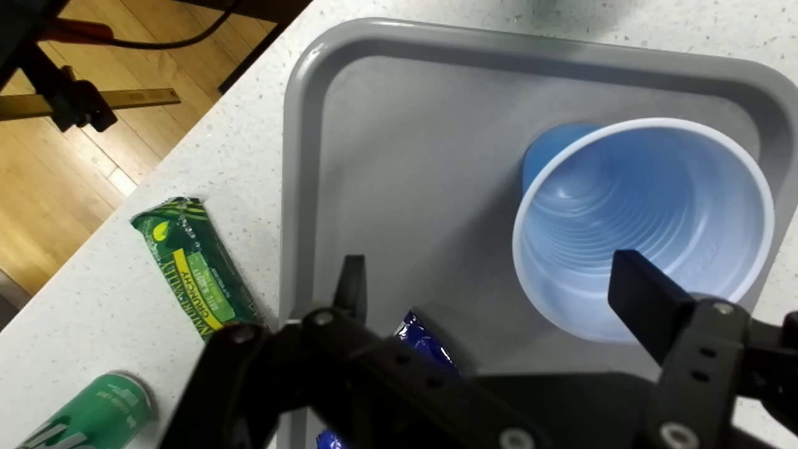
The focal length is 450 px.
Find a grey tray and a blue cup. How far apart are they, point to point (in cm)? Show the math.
Grey tray: at (405, 156), depth ≈ 29.5 cm
Blue cup: at (580, 186), depth ≈ 28.6 cm
Gap across the image ≈ 11.1 cm
Depth gap = 29.5 − 28.6 = 0.9 cm
Straight-line distance = √(gap across the image² + depth gap²) = √(11.1² + 0.9²) = 11.1 cm
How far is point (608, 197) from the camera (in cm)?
27.8
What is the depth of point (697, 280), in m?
0.195
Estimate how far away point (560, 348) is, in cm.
32.5
